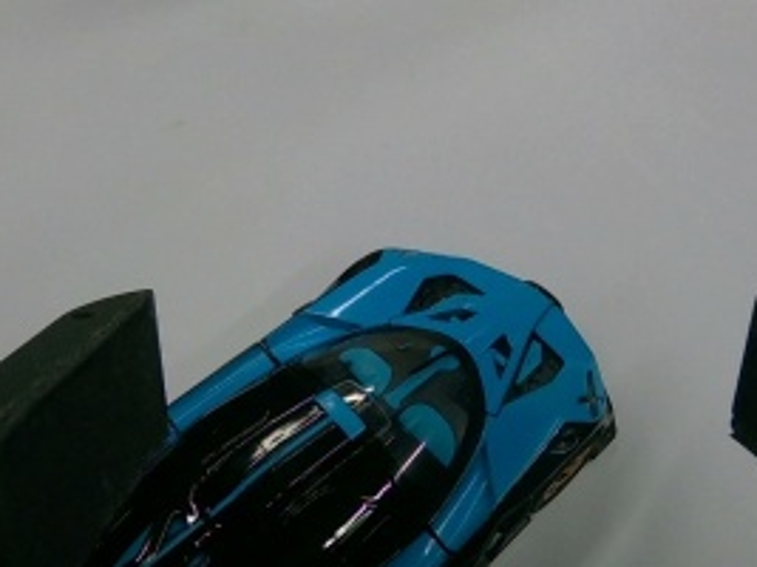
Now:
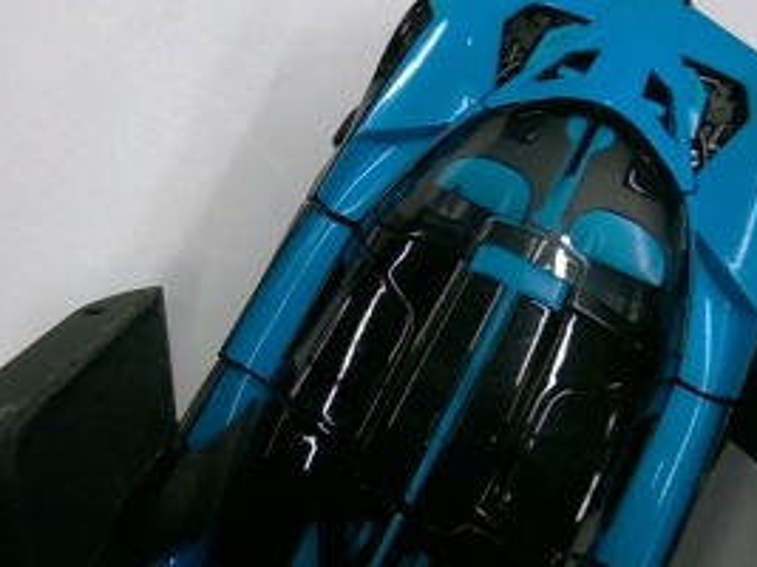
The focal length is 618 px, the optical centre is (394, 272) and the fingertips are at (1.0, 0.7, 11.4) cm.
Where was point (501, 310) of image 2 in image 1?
[316, 427]
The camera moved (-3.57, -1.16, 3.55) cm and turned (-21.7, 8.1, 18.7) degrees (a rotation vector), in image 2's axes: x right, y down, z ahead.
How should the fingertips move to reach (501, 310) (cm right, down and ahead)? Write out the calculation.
In image 1: (316, 427)
Lens distortion: small
With the camera's turn undone = (316, 427) rotated by (21.7, -8.1, -18.7) degrees = (245, 225)
Disparity in x = 245 - 501 = -256 px
Pixels from centre = 245 - 394 = -149 px
Depth = (focal length * move right - pixels from centre * move ahead) / disparity = (618 * (-3.57) - (-149) * 3.55) / (-256) = (-2206.26 - (-528.95)) / (-256) = -1677.31 / (-256) = 6.6 cm
Right of the camera = (x - centre x) * depth / focal length = (501 - 394) * 6.6 / 618 = 1.1 cm
Down from the camera = (y - centre y) * depth / focal length = (310 - 272) * 6.6 / 618 = 0.4 cm
From the fingertips = (right, down, depth) - fingertips = (1.1, 0.4, 6.6) - (1.0, 0.7, 11.4) = (0.1, -0.3, -4.8) cm
Would closing now pinch that exact spot? maybe
